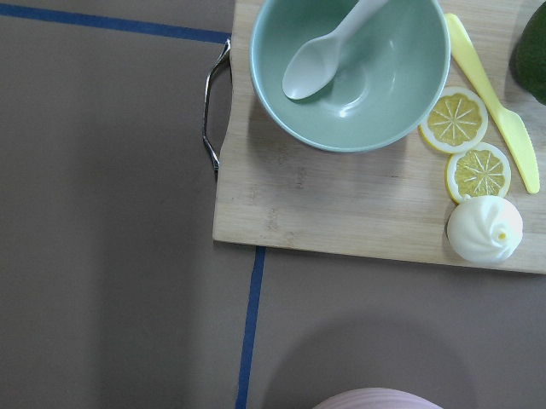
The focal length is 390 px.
Estimate the camera's range to the green bowl located at 357,95. In inches, please. Number only.
Answer: 12.6
The wooden board located at 341,205 closer than 7.9in to the lens? Reply YES or NO.
Answer: NO
For this photo, is point 372,27 or point 188,274 closer to the camera?
Answer: point 372,27
Point 235,150 — depth in inches? Number only.
Answer: 13.4
What's the distance to point 330,118 from the camera position in inches? Number only.
Answer: 12.5
How much distance separates the camera from point 22,129 in inches? Number only.
Answer: 13.6
Depth to point 324,105, please. In inches, please. Number only.
Answer: 12.7
